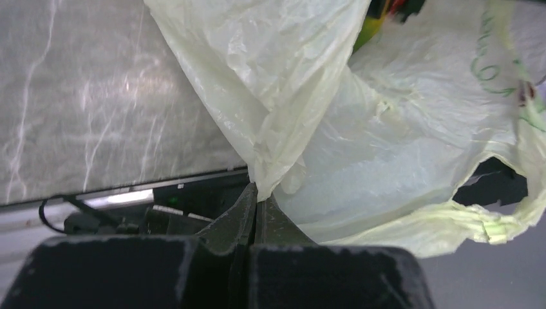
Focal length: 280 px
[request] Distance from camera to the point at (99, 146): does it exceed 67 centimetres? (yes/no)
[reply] No
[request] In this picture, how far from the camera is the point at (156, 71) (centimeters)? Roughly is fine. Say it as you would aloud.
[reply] Twenty-eight centimetres
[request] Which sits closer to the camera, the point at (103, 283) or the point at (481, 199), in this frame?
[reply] The point at (103, 283)
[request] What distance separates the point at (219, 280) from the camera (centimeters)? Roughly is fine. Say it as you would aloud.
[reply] Five centimetres
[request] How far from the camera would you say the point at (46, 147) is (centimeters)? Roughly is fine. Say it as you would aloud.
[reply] Twenty-six centimetres
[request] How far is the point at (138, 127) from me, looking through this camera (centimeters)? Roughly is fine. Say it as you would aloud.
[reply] Twenty-eight centimetres
